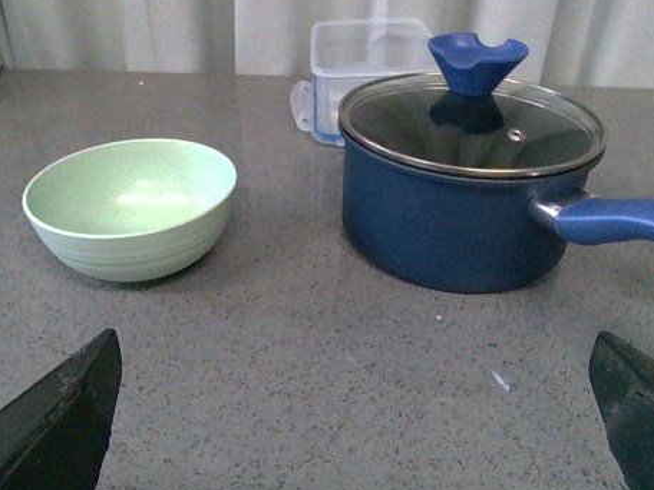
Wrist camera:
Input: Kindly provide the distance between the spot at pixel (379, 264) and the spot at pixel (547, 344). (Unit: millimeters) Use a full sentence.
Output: From the spot at pixel (379, 264) to the spot at pixel (547, 344) it is 111 millimeters.
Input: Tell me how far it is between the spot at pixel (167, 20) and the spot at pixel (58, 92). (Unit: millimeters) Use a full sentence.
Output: The direct distance between the spot at pixel (167, 20) and the spot at pixel (58, 92) works out to 160 millimeters.
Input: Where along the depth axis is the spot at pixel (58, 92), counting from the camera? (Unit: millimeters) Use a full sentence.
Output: The camera sees the spot at pixel (58, 92) at a depth of 665 millimeters.
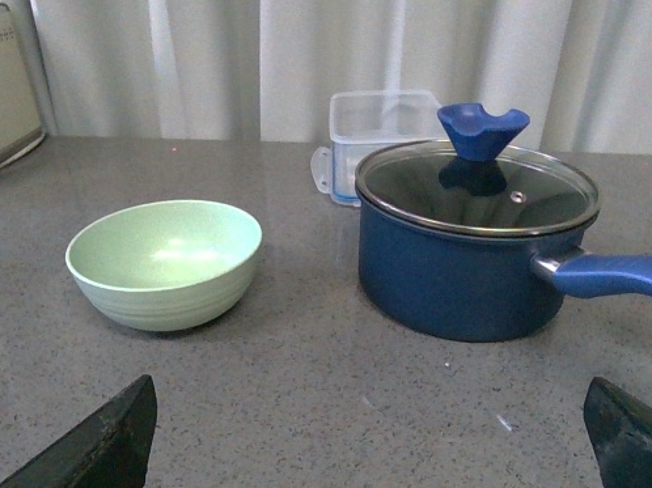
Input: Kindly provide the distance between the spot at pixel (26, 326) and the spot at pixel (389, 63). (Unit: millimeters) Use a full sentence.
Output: From the spot at pixel (26, 326) to the spot at pixel (389, 63) it is 534 millimeters.
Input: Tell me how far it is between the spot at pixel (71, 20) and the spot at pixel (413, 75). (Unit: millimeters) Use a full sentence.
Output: The direct distance between the spot at pixel (71, 20) and the spot at pixel (413, 75) works out to 451 millimeters.
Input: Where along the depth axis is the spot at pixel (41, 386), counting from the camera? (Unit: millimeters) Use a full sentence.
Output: The camera sees the spot at pixel (41, 386) at a depth of 313 millimeters.
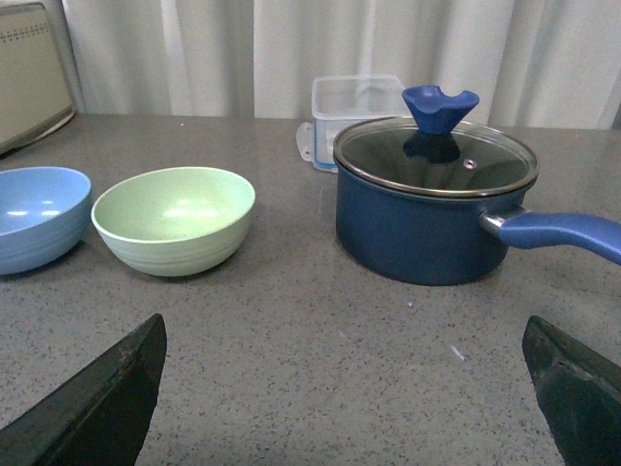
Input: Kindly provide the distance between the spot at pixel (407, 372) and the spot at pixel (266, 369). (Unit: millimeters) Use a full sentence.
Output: From the spot at pixel (407, 372) to the spot at pixel (266, 369) it is 91 millimeters.
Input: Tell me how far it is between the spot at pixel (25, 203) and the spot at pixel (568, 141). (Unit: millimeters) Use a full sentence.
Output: The direct distance between the spot at pixel (25, 203) and the spot at pixel (568, 141) works out to 719 millimeters.
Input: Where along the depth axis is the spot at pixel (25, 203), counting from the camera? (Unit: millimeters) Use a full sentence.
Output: The camera sees the spot at pixel (25, 203) at a depth of 416 millimeters.
